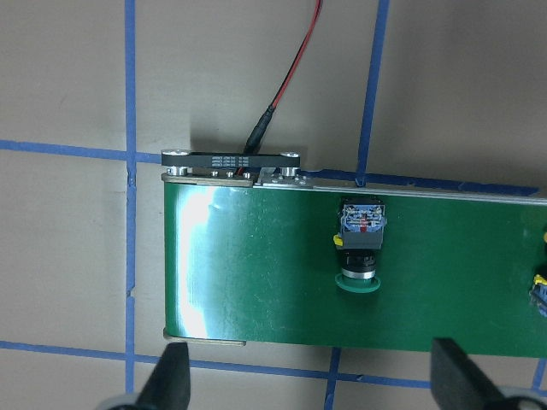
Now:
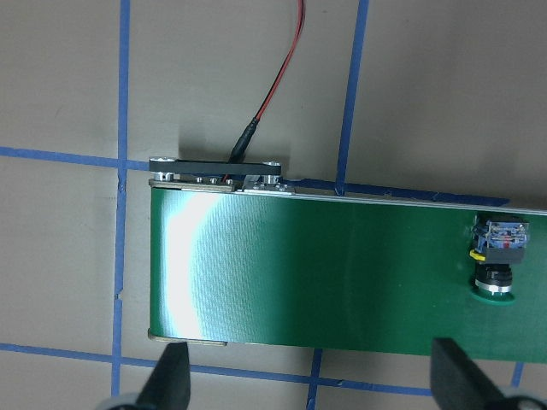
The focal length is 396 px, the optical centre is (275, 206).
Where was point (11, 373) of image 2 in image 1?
[23, 372]
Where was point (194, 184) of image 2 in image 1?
[210, 179]
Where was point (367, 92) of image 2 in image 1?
[390, 77]
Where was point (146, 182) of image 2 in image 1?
[158, 176]
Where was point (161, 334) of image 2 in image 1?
[177, 334]
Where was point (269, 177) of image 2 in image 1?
[288, 169]
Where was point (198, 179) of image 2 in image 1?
[214, 173]
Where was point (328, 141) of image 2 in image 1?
[348, 129]
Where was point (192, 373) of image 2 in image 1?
[211, 370]
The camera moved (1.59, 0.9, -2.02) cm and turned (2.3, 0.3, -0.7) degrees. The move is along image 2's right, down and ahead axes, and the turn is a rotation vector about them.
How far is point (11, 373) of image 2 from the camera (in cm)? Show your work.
In image 1: (23, 372)
Lens distortion: small
Without the rotation = (23, 372) rotated by (-2.3, -0.3, 0.7) degrees = (13, 388)
Parallax in y = 388 − 373 = 15 px
Pixels from centre = 388 − 206 = 182 px
Depth = (focal length × move down − pixels from centre × move ahead) / parallax = (396 × 0.9 − 182 × (-2.02)) / 15 = (356.4 − (-367.64)) / 15 = 724.04 / 15 = 48.3 cm
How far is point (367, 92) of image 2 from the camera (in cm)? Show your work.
In image 1: (390, 77)
Lens distortion: small
Without the rotation = (390, 77) rotated by (-2.3, -0.3, 0.7) degrees = (388, 96)
Parallax in x = 388 − 367 = 21 px
Pixels from centre = 388 − 275 = 113 px
Depth = (focal length × move right − pixels from centre × move ahead) / parallax = (396 × 1.59 − 113 × (-2.02)) / 21 = (629.64 − (-228.26)) / 21 = 857.9 / 21 = 40.9 cm
